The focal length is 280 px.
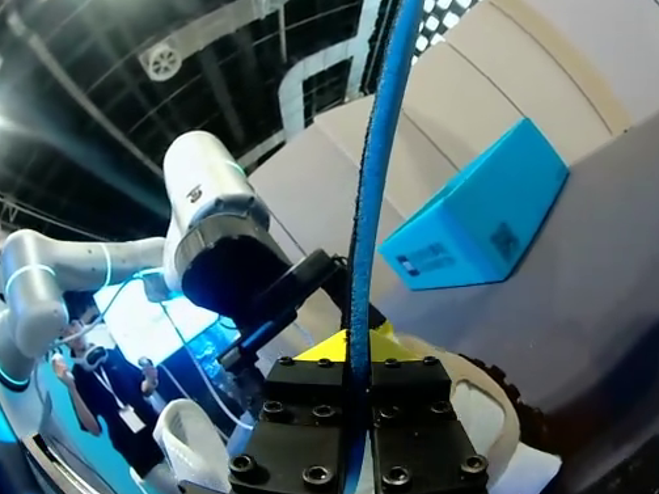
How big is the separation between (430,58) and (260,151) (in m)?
4.743

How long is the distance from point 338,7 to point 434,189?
171.57 inches

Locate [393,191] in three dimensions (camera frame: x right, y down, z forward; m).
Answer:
(0.442, -0.381, 1.849)

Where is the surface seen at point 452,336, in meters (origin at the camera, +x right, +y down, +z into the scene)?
(0.155, 0.117, 0.316)

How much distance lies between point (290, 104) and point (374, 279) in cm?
482.6

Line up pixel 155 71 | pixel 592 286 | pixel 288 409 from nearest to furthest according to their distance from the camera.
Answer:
pixel 288 409 < pixel 592 286 < pixel 155 71

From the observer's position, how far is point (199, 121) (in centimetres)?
442.4

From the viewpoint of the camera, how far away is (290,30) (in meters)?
3.748

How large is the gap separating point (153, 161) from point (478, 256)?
5809mm

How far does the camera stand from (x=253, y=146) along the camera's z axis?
18.757 feet

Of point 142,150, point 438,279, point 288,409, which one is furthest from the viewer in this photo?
point 142,150

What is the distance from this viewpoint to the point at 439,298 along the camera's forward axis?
18.47 inches

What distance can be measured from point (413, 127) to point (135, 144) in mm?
4742

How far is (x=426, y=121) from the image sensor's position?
2.077 meters

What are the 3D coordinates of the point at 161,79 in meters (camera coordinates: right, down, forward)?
(-2.821, -2.610, 3.245)

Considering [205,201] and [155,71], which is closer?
[205,201]

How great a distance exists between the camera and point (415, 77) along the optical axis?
2.007 meters

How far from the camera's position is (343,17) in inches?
153.24

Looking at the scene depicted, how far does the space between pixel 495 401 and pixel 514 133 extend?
1.448 feet

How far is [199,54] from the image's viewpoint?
3.297 meters

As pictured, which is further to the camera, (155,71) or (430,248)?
(155,71)

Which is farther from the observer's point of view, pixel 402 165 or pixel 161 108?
pixel 161 108

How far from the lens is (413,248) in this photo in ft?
1.605
